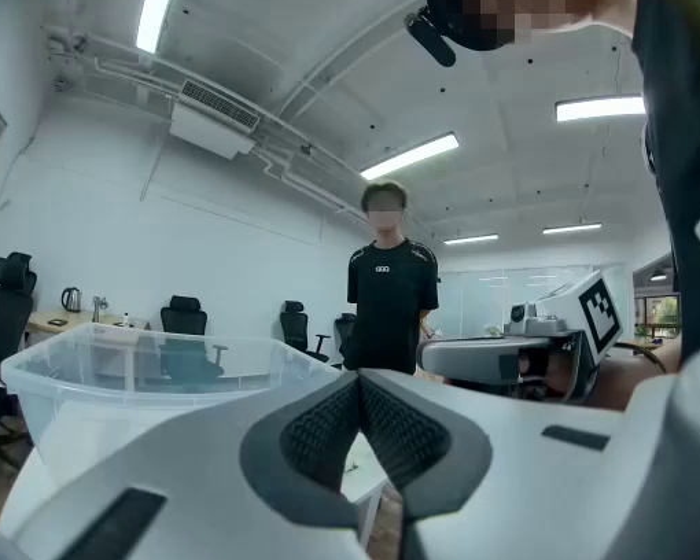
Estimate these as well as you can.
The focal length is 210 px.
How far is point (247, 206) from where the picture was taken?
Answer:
2.67 m
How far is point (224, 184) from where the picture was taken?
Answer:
2.41 m
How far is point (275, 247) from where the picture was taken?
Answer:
2.98 m
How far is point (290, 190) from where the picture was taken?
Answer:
3.17 m
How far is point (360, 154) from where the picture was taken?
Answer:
3.10 m
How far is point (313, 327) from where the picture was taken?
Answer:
3.38 m
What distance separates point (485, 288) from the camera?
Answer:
4.74 m
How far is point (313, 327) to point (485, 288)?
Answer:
4.32 m
